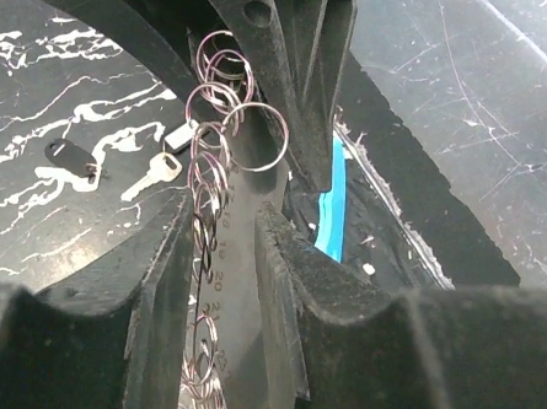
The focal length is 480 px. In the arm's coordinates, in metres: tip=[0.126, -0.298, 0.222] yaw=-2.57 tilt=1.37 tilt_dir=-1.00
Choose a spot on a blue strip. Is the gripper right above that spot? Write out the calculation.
Blue strip: at (328, 235)
Spot straight below the gripper: (219, 208)
Offset right in the picture ≈ 0.052 m
Offset up in the picture ≈ 0.019 m, after correcting for the viewing angle (in raw pixels, the point is below the landing spot)
Picture right, in the arm's axes = (cos(yaw), sin(yaw)) = (cos(-2.57), sin(-2.57)) = (-0.841, -0.541)
Picture up, in the arm's axes = (-sin(yaw), cos(yaw)) = (0.541, -0.841)
Move = offset right · picture right + offset up · picture up = 0.052 · (-0.841, -0.541) + 0.019 · (0.541, -0.841) = (-0.033, -0.044) m
Goal = tip + move = (0.126, -0.298) + (-0.033, -0.044) = (0.093, -0.342) m
Length of the move = √((-0.033)² + (-0.044)²) = 0.055 m
Lined up (within 0.02 m)? 0.055 ≥ 0.02, so no
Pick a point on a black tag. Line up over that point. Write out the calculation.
Black tag: at (64, 152)
Spot straight below the gripper: (219, 208)
Offset right in the picture ≈ -0.129 m
Offset up in the picture ≈ 0.129 m
Picture right, in the arm's axes = (cos(yaw), sin(yaw)) = (cos(-2.57), sin(-2.57)) = (-0.841, -0.541)
Picture up, in the arm's axes = (-sin(yaw), cos(yaw)) = (0.541, -0.841)
Move = offset right · picture right + offset up · picture up = -0.129 · (-0.841, -0.541) + 0.129 · (0.541, -0.841) = (0.178, -0.039) m
Goal = tip + move = (0.126, -0.298) + (0.178, -0.039) = (0.304, -0.337) m
Length of the move = √(0.178² + (-0.039)²) = 0.182 m
Lined up already (within 0.02 m)? 0.182 ≥ 0.02, so no
